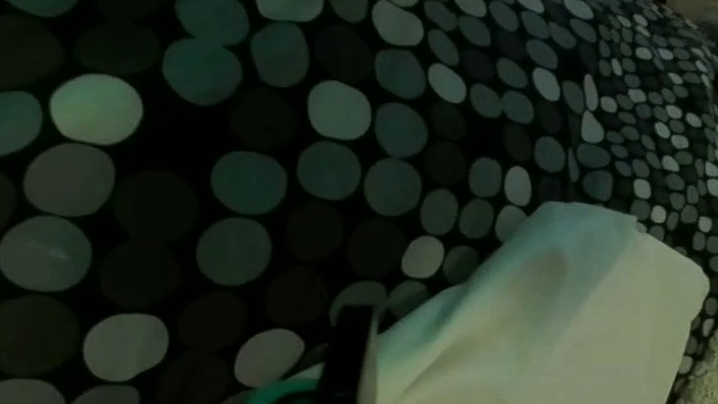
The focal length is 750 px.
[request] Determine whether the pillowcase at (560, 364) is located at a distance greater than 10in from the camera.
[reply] Yes.
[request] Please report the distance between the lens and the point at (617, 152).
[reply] 442mm.
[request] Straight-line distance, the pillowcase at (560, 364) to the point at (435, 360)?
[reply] 86mm.
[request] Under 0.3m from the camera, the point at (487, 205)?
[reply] No.
